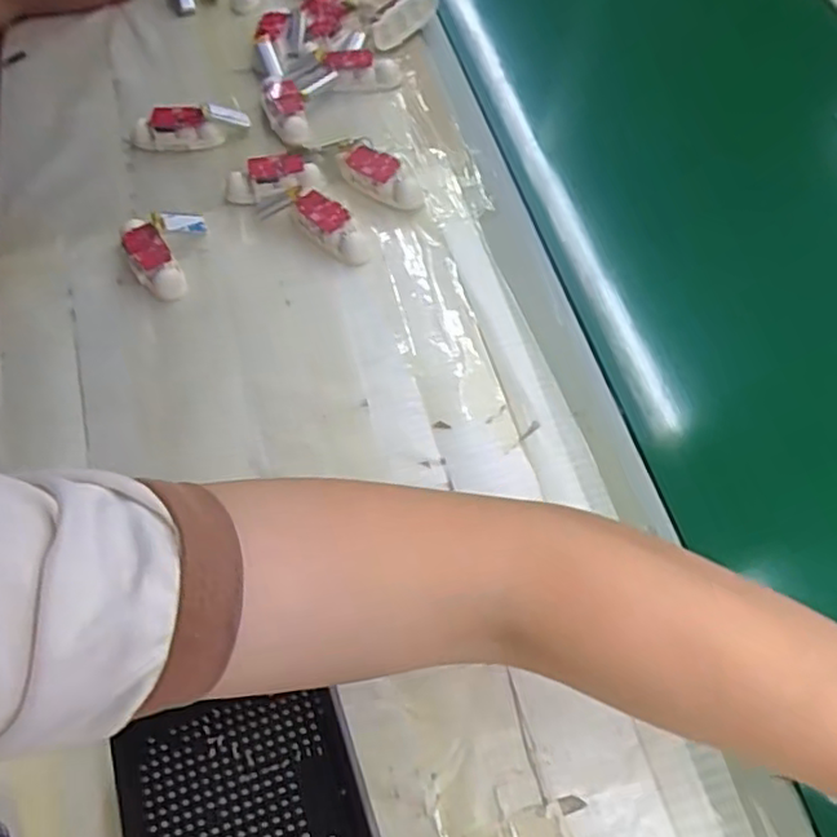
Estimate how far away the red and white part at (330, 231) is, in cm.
45.9
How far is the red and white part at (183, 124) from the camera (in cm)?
52.6
